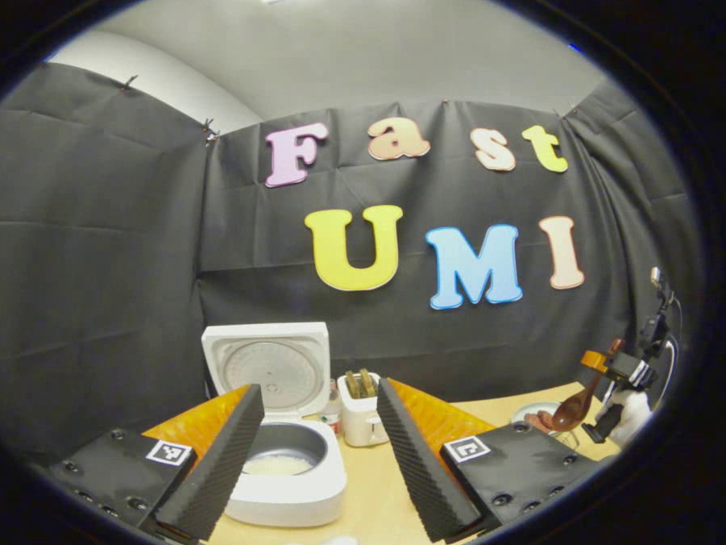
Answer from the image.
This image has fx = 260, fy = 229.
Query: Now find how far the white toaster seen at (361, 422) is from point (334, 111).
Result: 144.0 cm.
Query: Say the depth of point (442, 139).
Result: 93.5 cm.
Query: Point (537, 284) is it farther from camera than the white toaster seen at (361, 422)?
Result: Yes.
